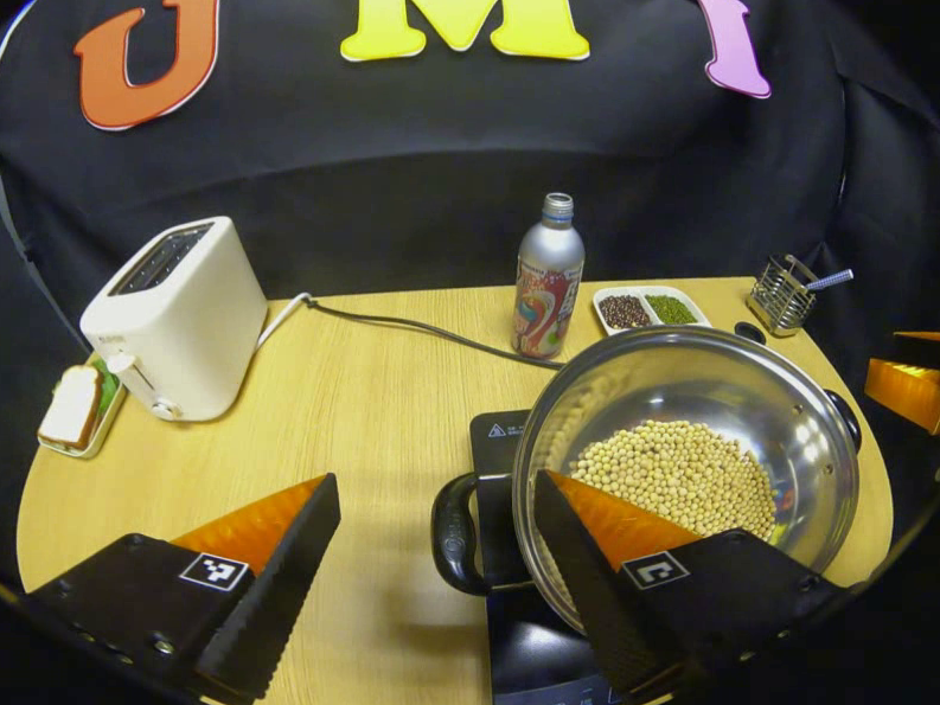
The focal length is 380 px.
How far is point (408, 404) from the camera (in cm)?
35.4
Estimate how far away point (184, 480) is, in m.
0.273
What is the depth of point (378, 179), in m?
0.488
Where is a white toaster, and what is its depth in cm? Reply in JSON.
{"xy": [179, 318], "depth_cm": 26.8}
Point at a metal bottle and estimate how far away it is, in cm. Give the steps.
Position in the image: (548, 276)
Edge pixels: (517, 272), (581, 279)
Size in pixels = sqrt((581 - 517)**2 + (279 - 272)**2) = 64 px
Actual size ~ 5.7 cm
Depth = focal length * actual size / size in pixels = 380 * 5.7 / 64 = 33.8 cm
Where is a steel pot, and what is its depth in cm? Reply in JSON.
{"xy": [696, 377], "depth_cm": 23.9}
